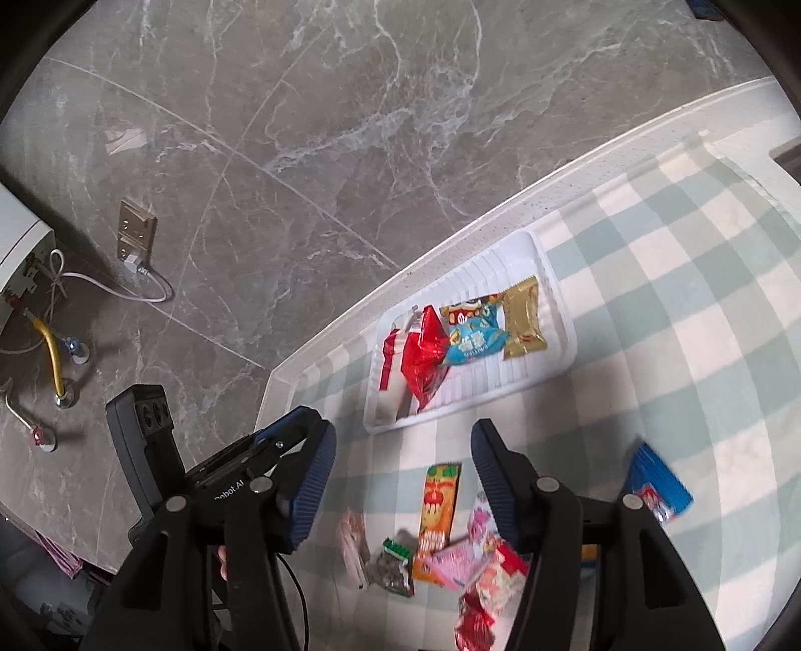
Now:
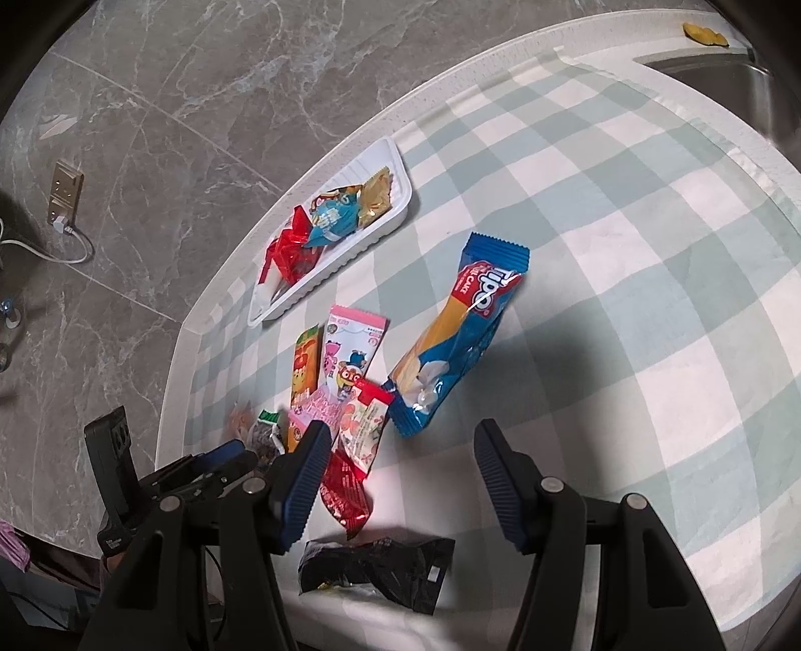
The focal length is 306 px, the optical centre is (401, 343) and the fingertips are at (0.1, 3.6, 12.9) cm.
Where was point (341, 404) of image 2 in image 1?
[482, 564]
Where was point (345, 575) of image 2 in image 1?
out of view
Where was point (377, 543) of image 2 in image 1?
out of view
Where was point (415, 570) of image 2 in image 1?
out of view
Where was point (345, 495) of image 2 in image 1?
[475, 638]
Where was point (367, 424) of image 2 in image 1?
[507, 591]
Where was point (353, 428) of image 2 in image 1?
[492, 590]
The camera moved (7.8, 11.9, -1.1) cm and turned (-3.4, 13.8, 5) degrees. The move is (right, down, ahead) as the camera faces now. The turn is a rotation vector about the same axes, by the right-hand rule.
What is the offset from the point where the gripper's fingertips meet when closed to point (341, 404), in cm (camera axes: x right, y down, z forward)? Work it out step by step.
Match in image 1: (482, 564)
Lens distortion: too large to triangulate
Depth by eye ≈ 23.2 cm
Right of the camera ≈ -4.7 cm
Down from the camera ≈ 4.7 cm
From the fingertips = (right, down, depth) - fingertips = (-4.7, 4.7, 23.2) - (0.1, 3.6, 12.9) = (-4.8, 1.1, 10.3) cm
Is that point where the fingertips would close? no
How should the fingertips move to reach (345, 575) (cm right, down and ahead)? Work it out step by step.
Match in image 1: out of view, so can't triangulate
Depth by eye ≈ 15.7 cm
Right of the camera ≈ -3.7 cm
Down from the camera ≈ 15.3 cm
From the fingertips = (right, down, depth) - fingertips = (-3.7, 15.3, 15.7) - (0.1, 3.6, 12.9) = (-3.8, 11.7, 2.8) cm
Is that point where the fingertips would close? no
